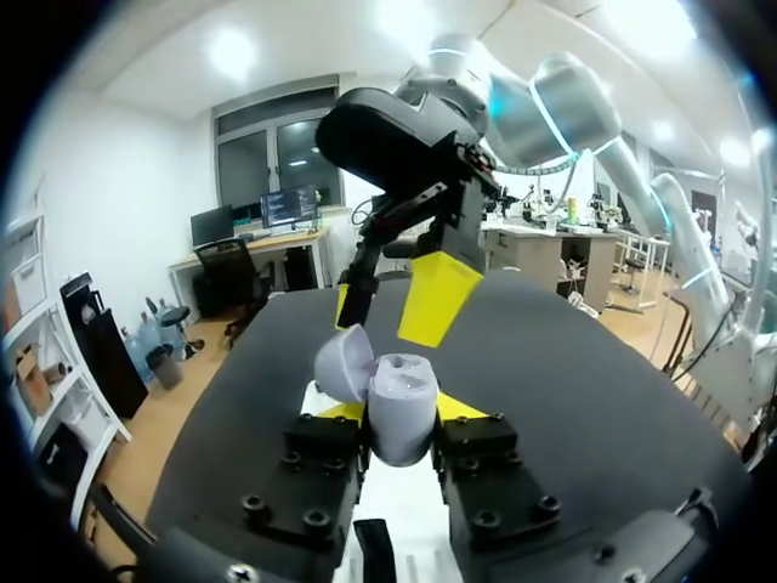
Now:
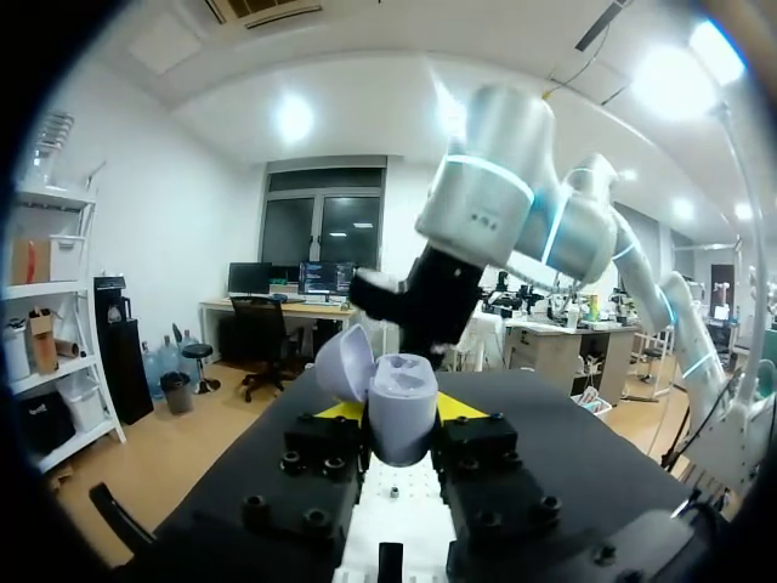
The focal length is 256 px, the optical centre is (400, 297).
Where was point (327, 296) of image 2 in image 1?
[292, 224]
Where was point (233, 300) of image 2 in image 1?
[199, 252]
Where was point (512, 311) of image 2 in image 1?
[487, 214]
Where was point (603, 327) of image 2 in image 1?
[584, 231]
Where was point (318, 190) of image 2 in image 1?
[269, 121]
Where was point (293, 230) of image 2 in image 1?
[249, 165]
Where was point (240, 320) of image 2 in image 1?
[210, 271]
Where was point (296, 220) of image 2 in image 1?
[251, 155]
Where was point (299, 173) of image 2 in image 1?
[247, 109]
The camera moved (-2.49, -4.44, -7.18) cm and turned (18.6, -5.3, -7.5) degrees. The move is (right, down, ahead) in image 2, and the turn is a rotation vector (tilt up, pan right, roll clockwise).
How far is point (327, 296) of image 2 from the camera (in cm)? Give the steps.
Match in image 1: (292, 224)
Lens distortion: too large to triangulate
Depth ≈ 253.0 cm
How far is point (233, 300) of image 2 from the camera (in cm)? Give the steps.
Match in image 1: (199, 252)
Lens distortion: too large to triangulate
Depth ≈ 168.0 cm
